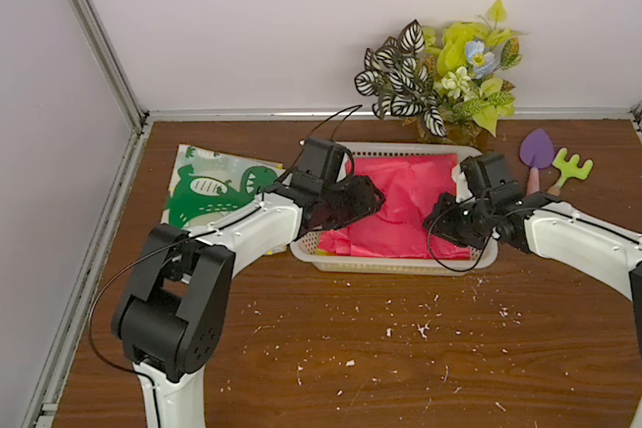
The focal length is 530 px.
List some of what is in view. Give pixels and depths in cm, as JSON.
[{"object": "artificial potted plant", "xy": [452, 80], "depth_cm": 96.0}]
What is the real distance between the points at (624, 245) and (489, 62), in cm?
46.5
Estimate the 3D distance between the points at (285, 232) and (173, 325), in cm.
20.2
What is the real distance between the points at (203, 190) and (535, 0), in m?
0.738
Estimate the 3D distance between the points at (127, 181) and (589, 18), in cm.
101.3
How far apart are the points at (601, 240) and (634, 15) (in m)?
0.657
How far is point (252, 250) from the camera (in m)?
0.613
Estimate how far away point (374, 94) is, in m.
0.974
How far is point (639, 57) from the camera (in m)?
1.127
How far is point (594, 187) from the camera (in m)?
1.104
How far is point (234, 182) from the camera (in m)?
1.057
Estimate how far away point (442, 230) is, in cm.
84.3
